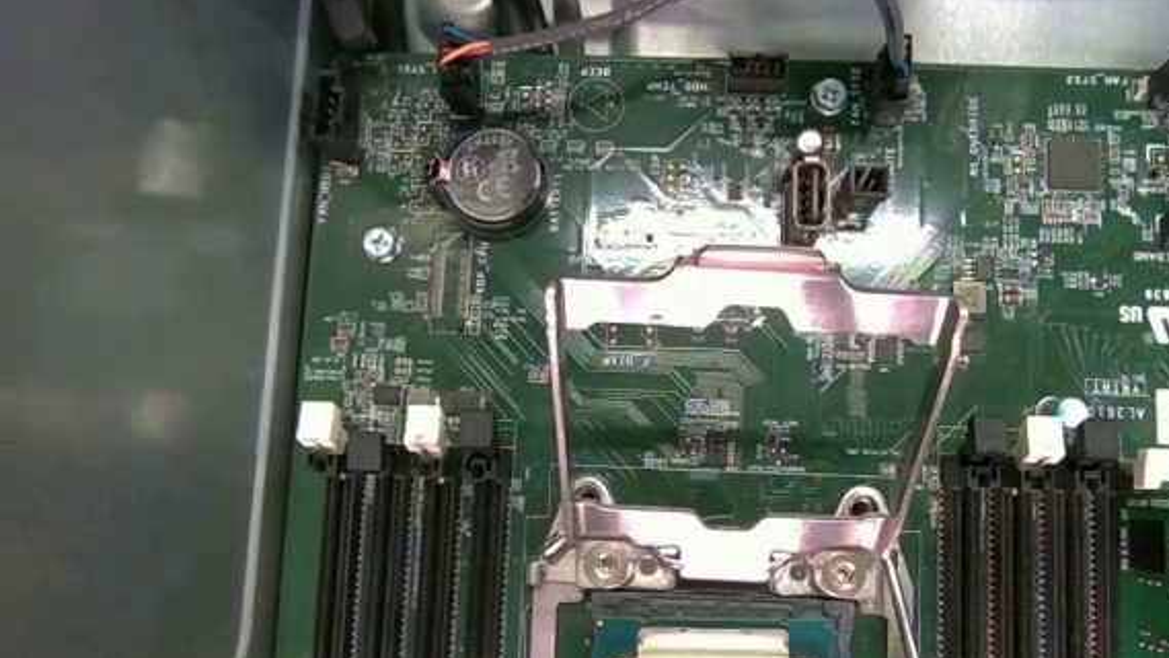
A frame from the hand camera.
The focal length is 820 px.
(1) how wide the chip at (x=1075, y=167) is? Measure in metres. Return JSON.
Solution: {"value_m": 0.012}
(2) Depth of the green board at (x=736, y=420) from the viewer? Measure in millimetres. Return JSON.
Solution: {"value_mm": 167}
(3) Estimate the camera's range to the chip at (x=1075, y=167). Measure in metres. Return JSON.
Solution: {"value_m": 0.171}
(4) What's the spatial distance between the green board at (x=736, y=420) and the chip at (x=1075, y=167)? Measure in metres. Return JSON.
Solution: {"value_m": 0.090}
